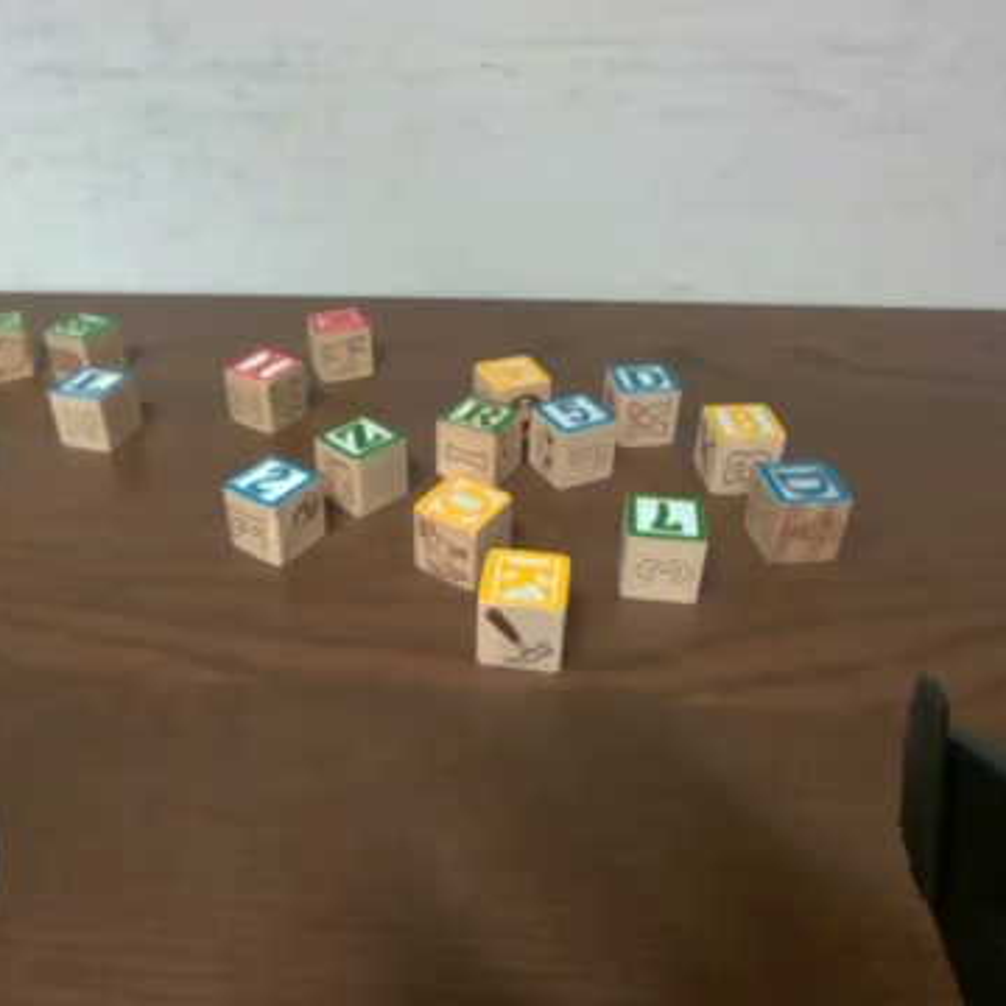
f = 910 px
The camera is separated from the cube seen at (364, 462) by 15.2 inches.
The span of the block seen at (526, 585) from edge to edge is 1.2 inches.
